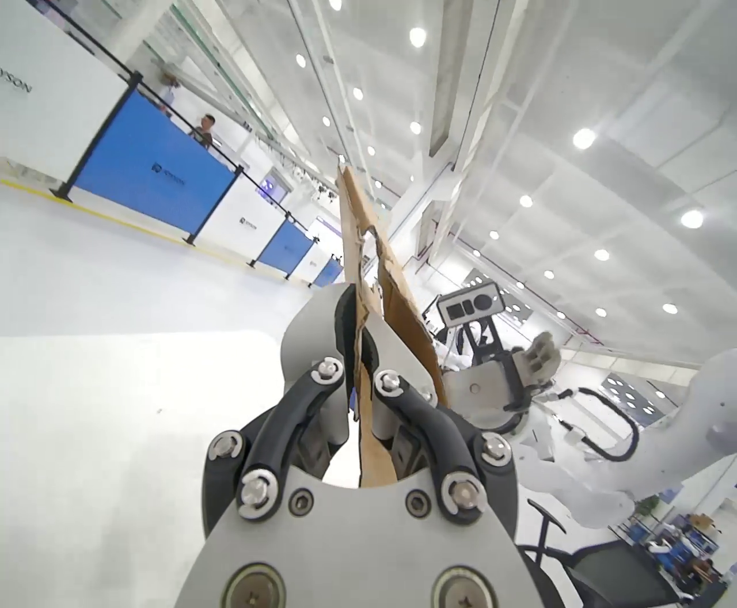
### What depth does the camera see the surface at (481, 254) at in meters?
7.10 m

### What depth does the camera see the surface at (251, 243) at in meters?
4.20 m

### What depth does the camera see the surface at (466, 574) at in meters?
0.05 m

